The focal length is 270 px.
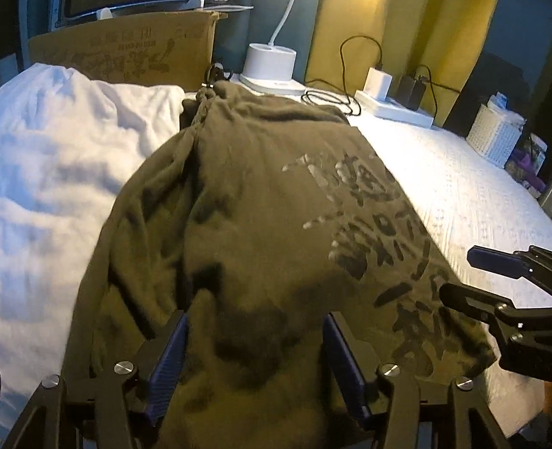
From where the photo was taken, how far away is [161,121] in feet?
0.723

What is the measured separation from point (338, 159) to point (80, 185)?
0.221 meters

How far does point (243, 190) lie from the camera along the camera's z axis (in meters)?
0.179

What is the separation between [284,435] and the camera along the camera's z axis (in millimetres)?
87

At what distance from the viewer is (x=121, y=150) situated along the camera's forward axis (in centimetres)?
18.4

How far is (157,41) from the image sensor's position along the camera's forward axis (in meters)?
0.269

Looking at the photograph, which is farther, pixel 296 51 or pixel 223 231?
pixel 296 51

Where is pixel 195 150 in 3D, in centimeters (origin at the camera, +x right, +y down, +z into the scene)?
(-5.6, -5.3, 17.5)

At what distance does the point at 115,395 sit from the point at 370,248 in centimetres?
16.3

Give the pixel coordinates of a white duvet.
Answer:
(22, 188)

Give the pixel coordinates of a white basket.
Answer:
(495,134)

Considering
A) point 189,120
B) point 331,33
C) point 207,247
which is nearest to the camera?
point 207,247

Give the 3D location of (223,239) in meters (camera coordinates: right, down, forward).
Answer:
(-0.028, 0.008, 0.141)

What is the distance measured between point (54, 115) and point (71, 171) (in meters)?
0.086

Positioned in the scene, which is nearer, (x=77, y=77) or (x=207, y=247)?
(x=207, y=247)

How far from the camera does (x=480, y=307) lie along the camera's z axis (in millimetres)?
123

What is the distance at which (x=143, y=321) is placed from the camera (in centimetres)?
10.0

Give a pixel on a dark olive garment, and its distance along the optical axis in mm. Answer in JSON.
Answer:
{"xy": [260, 232], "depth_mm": 154}

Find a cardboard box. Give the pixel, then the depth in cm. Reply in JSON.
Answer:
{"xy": [130, 54], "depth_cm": 26.3}

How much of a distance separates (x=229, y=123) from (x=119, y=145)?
0.311 ft

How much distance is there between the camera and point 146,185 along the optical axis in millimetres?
141
